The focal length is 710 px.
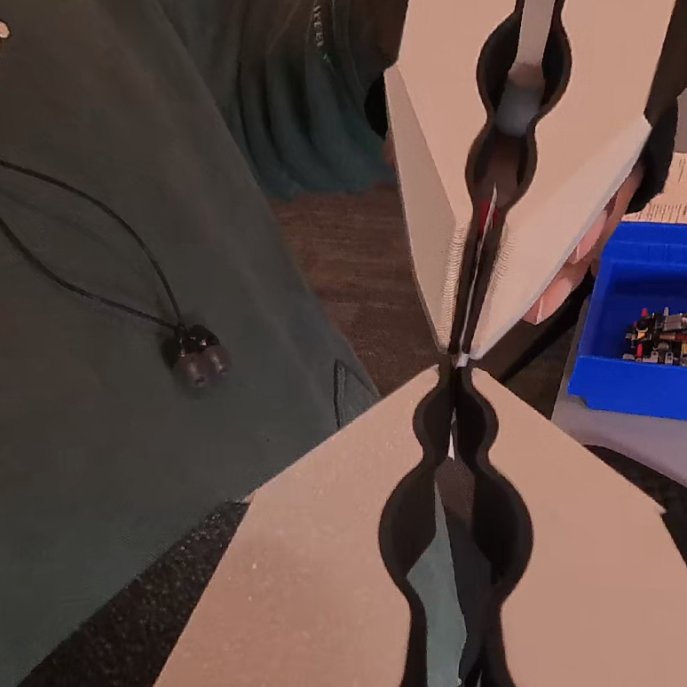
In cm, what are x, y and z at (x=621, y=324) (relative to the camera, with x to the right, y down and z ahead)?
(34.2, -2.2, 83.3)

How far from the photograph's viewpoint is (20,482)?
23.1cm

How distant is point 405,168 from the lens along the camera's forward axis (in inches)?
6.37

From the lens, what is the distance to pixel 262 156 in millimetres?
449

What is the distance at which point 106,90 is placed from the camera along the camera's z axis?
29.8cm

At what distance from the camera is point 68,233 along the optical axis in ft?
0.870

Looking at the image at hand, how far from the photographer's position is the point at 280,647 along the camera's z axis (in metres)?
0.074

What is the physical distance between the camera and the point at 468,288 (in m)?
0.149

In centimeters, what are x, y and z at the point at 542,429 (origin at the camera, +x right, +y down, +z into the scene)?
(3.2, 1.3, 10.7)

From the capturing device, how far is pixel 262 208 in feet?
1.212

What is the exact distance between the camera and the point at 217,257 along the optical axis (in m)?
0.320

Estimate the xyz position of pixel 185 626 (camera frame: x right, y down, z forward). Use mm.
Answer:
(-17, 31, 79)
